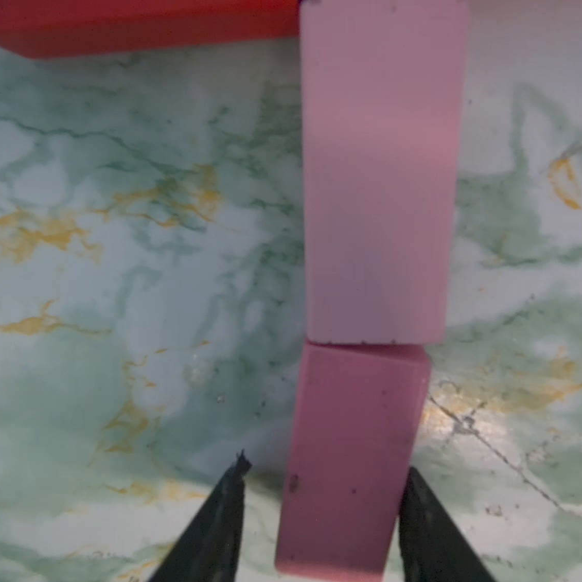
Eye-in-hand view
Projected onto the approach axis, the distance from the fingertips to the red block at pixel (126, 24) comes to 15 mm.
Relative to where the jaws point in the wrist view, the red block at pixel (126, 24) is 100 mm up.
The left/right gap between the gripper fingers and the red block at pixel (126, 24) measures 35 mm to the left.
